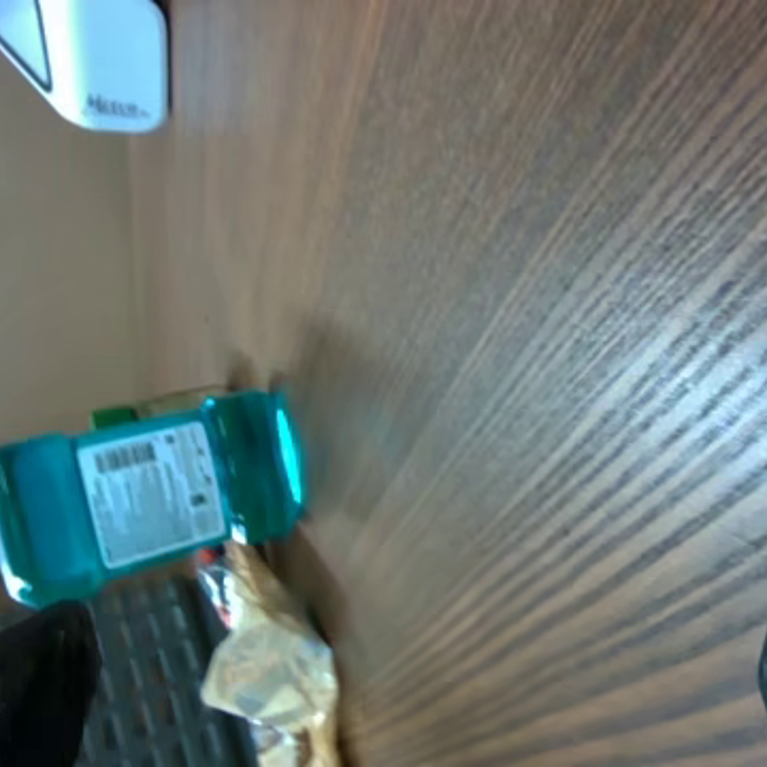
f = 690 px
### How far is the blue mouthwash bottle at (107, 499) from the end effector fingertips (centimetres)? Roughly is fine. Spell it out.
Twenty-six centimetres

